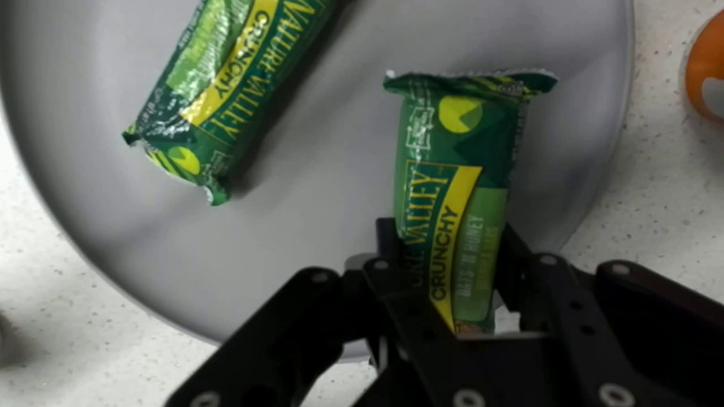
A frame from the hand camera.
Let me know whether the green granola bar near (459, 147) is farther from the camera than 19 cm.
No
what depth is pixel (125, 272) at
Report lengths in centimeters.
About 20.1 cm
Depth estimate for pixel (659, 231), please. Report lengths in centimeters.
About 22.5 cm
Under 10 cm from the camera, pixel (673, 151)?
No
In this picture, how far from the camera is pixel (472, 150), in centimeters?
About 13.0 cm
